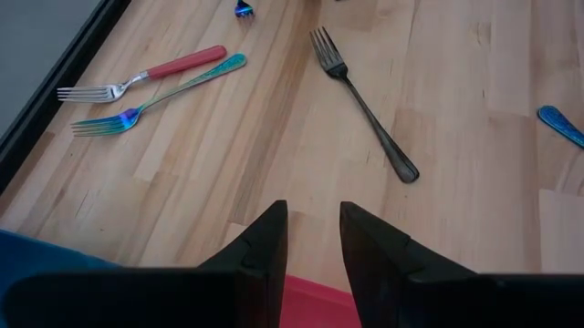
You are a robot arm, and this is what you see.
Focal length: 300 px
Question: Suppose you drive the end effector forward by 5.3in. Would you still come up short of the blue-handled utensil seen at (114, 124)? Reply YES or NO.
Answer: YES

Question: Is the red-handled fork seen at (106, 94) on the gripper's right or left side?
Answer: The red-handled fork seen at (106, 94) is positioned to the gripper's left.

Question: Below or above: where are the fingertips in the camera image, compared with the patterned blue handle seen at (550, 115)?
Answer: In the camera image, the fingertips are below the patterned blue handle seen at (550, 115).

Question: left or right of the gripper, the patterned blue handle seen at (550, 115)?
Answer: Relative to the gripper, the patterned blue handle seen at (550, 115) is on the right.

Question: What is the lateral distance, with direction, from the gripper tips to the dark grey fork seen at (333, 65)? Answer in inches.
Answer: The TCP must translate sideways to align with the dark grey fork seen at (333, 65), by 1.4in right.

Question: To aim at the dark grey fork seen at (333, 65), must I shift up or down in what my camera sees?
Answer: In this camera frame, the fingers aim at the dark grey fork seen at (333, 65) once they move up.

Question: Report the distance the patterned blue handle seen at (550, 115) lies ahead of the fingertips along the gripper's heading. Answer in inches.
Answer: Ignoring sideways offset, the patterned blue handle seen at (550, 115) is ahead of the fingertips along the gripper's axis by 8.1in.

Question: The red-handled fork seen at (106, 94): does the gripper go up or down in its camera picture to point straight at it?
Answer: In the gripper's camera frame, the direction toward the red-handled fork seen at (106, 94) is up.

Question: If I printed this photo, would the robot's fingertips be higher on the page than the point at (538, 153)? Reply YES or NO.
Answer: NO.

